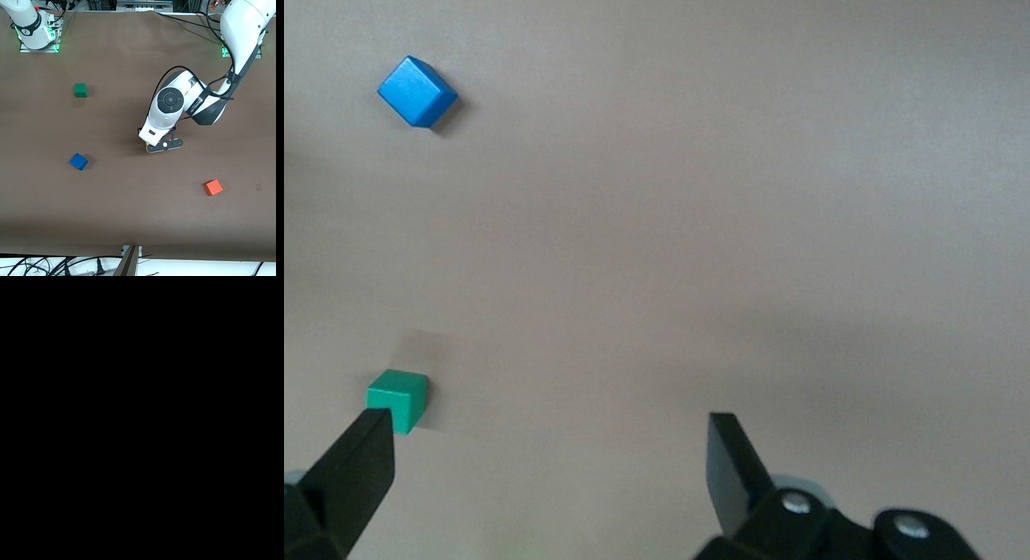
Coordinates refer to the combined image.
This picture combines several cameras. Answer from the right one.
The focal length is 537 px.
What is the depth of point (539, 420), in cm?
62.2
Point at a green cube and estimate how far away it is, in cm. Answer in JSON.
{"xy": [399, 396], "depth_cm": 57.0}
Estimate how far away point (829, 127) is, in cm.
55.6
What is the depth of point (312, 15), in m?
0.563
